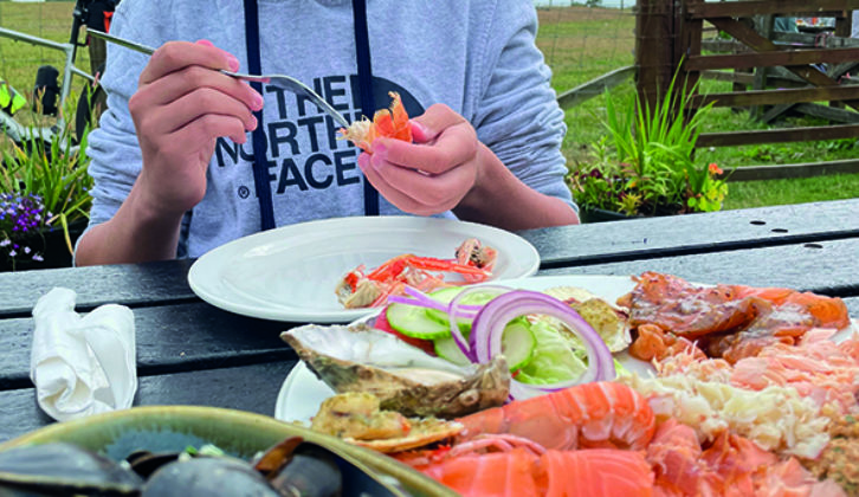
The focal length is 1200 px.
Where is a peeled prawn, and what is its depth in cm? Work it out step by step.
Position in the image: (572, 419)
Edge pixels: (460, 421), (652, 414)
Apparent size = sqrt((652 - 460)^2 + (421 - 414)^2) = 192 px
Actual size: about 7.7 cm
Depth = focal length * actual size / apparent size = 1200 * 7.7 / 192 = 48.1 cm
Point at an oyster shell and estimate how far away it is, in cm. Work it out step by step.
Position in the image: (396, 370)
Edge pixels: (281, 335), (505, 399)
Apparent size = sqrt((505 - 281)^2 + (399 - 335)^2) = 233 px
Actual size: about 9.5 cm
Depth = focal length * actual size / apparent size = 1200 * 9.5 / 233 = 48.9 cm
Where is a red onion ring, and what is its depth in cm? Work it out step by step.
Position in the image: (546, 307)
Edge pixels: (477, 315), (613, 362)
Apparent size = sqrt((613 - 477)^2 + (362 - 315)^2) = 144 px
Actual size: about 6.5 cm
Depth = focal length * actual size / apparent size = 1200 * 6.5 / 144 = 54.2 cm
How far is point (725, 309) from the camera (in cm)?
59.8
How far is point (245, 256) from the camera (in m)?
0.804
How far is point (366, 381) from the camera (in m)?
0.481
